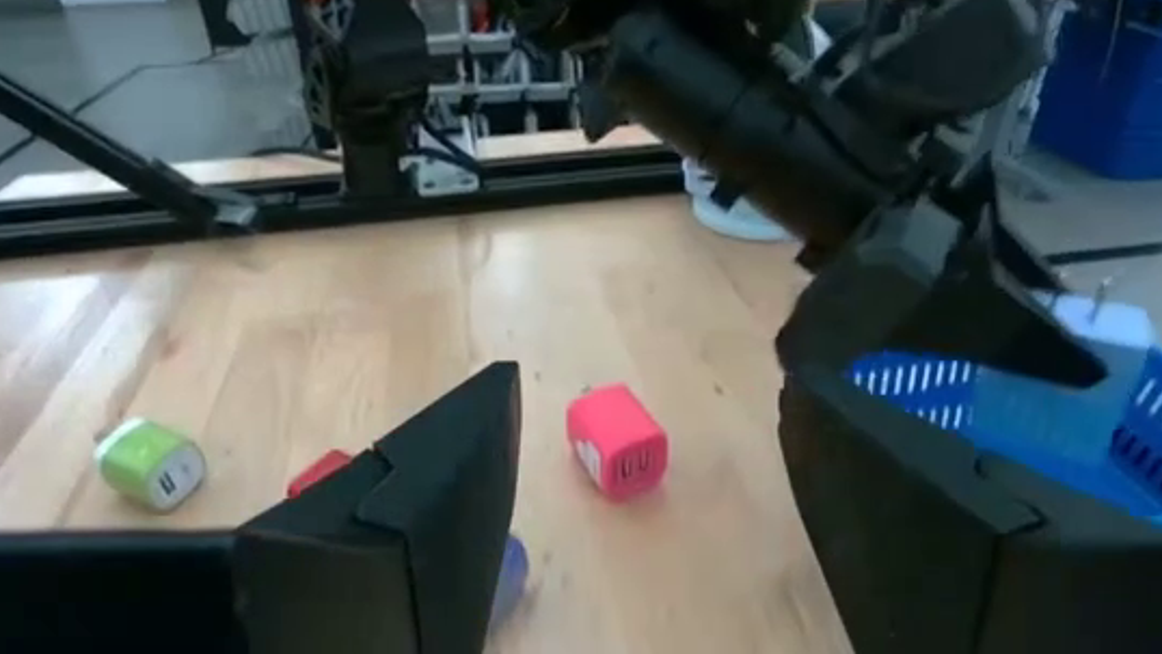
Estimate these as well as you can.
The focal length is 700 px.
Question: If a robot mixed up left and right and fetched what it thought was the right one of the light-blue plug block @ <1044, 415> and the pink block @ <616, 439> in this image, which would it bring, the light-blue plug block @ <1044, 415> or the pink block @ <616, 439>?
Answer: the pink block

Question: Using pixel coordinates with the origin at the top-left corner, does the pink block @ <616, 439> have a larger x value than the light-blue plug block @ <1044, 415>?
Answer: no

